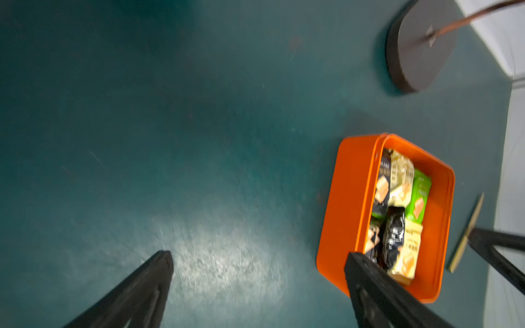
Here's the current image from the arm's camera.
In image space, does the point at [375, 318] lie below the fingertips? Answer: yes
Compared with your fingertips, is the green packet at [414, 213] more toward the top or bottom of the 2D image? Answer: top
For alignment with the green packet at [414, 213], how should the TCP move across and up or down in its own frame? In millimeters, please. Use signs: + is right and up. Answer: 236, -107
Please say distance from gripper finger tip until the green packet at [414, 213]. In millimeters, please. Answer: 301
